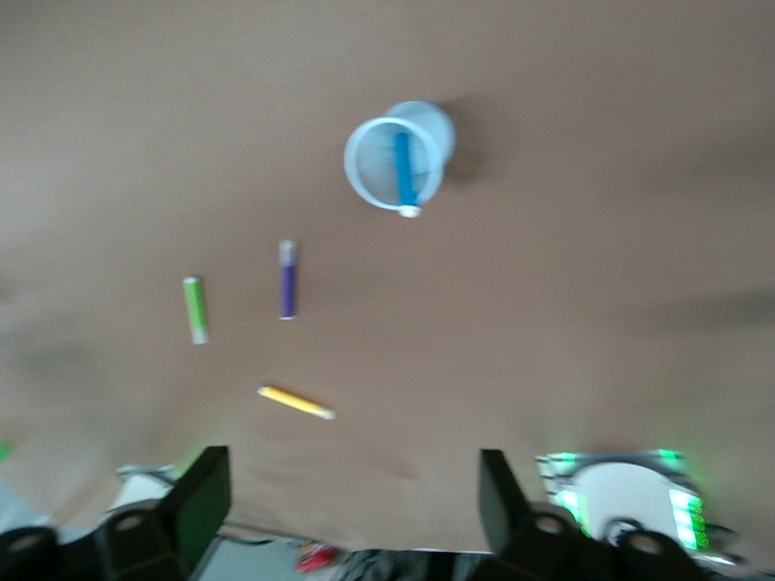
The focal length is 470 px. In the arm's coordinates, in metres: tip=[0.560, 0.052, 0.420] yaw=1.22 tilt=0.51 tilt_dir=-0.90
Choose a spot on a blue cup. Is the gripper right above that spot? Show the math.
Blue cup: at (368, 182)
Spot straight below the gripper: (484, 153)
Gap right in the image ≈ -0.108 m
Gap up in the image ≈ -0.017 m
Image right, in the arm's axes = (cos(yaw), sin(yaw)) = (cos(1.22), sin(1.22)) = (0.344, 0.939)
Image up, in the arm's axes = (-sin(yaw), cos(yaw)) = (-0.939, 0.344)
Move = gap right × image right + gap up × image up = -0.108 × (0.344, 0.939) + (-0.017) × (-0.939, 0.344) = (-0.021, -0.107) m
New position = tip + move = (0.560, 0.052) + (-0.021, -0.107) = (0.539, -0.055) m
Distance to move = √((-0.021)² + (-0.107)²) = 0.109 m
Lined up (within 0.02 m)? 0.109 ≥ 0.02, so no
